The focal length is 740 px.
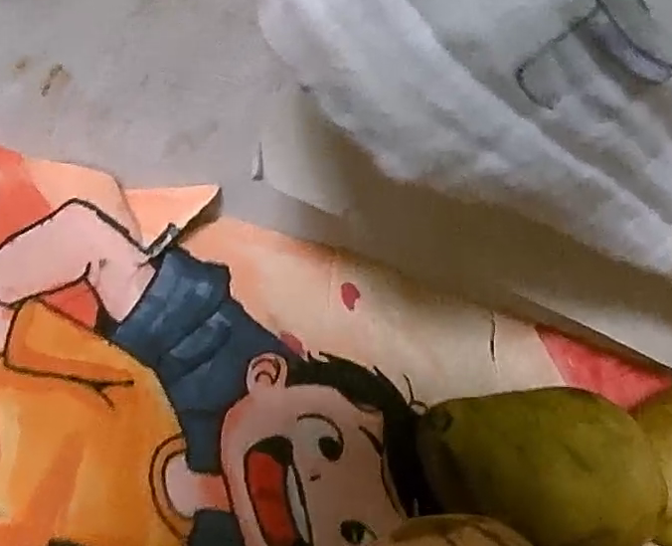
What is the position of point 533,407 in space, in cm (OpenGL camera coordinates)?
(5.1, -3.4, -18.2)

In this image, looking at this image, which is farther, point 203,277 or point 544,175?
point 203,277

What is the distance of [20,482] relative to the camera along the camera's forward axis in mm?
143

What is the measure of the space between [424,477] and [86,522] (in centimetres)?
9.9

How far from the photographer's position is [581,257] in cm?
20.6

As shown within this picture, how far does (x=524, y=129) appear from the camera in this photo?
0.332 ft

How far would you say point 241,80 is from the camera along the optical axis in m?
0.18

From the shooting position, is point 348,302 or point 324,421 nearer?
point 324,421

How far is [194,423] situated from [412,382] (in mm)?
75

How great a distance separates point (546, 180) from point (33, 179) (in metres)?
0.14

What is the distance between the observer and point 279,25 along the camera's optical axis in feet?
0.31

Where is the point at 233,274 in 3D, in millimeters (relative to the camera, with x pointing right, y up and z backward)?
(-29, 0, -209)

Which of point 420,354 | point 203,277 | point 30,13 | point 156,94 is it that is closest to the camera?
point 30,13

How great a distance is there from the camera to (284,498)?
6.96 inches

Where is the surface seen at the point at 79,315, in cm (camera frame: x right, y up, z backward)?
(-6.4, -0.8, -17.6)

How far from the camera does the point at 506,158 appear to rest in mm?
106

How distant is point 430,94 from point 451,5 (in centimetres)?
1.3

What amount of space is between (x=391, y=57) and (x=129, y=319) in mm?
116

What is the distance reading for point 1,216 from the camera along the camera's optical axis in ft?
0.58

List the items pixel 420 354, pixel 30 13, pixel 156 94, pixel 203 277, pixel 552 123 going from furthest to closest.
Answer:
pixel 420 354
pixel 203 277
pixel 156 94
pixel 30 13
pixel 552 123

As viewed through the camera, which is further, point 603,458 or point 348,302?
point 348,302

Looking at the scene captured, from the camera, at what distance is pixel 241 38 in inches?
6.73

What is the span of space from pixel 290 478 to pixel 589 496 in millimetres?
76
